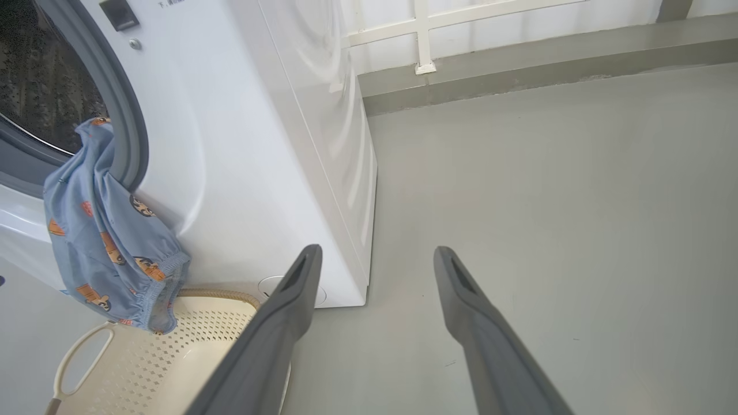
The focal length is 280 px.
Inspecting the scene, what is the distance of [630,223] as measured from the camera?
0.47 meters

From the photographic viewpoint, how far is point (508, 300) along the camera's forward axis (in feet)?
1.40

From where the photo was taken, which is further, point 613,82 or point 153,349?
point 613,82

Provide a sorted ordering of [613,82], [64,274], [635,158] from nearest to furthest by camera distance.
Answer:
[64,274], [635,158], [613,82]

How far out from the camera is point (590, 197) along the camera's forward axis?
52.6 cm

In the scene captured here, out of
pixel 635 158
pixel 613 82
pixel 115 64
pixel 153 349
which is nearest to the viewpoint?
pixel 115 64

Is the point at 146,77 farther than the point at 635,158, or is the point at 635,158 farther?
the point at 635,158

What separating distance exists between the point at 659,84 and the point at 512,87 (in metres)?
0.38

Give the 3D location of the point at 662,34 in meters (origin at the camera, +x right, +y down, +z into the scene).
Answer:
(0.903, -0.523, 0.804)

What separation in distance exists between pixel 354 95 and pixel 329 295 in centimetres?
37.4

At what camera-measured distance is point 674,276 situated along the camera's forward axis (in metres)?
0.39

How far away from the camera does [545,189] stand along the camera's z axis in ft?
1.86

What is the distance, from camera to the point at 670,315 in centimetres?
35.2

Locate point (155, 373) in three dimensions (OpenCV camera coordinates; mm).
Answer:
(-351, 278, 453)

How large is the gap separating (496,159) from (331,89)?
45.5 centimetres

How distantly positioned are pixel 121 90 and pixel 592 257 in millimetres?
639

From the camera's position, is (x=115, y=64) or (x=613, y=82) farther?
(x=613, y=82)

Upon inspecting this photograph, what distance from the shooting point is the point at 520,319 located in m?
0.40

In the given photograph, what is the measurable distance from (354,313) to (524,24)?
105.1 centimetres

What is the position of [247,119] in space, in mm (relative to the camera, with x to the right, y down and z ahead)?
(-102, -74, 239)

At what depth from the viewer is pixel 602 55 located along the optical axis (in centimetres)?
78.8

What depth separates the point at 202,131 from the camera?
0.25 m

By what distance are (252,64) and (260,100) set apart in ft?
0.09
